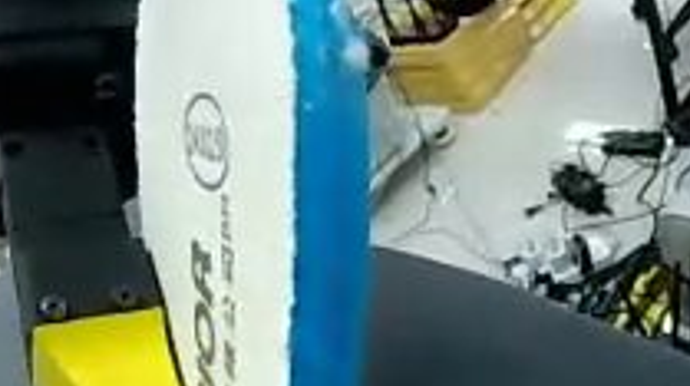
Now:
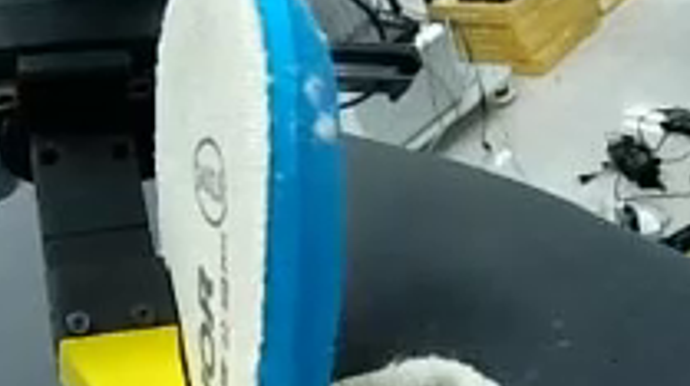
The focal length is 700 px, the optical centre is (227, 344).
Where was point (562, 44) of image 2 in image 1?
[498, 77]
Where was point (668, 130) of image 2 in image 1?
[610, 153]
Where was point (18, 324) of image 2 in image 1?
out of view
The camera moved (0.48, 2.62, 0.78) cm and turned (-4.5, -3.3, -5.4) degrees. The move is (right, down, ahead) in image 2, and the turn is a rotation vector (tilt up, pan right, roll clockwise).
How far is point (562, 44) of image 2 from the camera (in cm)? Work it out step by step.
In image 1: (498, 77)
Lens distortion: too large to triangulate
Depth by eye ≈ 185.1 cm
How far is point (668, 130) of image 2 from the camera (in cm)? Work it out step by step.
In image 1: (610, 153)
Lens distortion: too large to triangulate
Depth by eye ≈ 138.9 cm
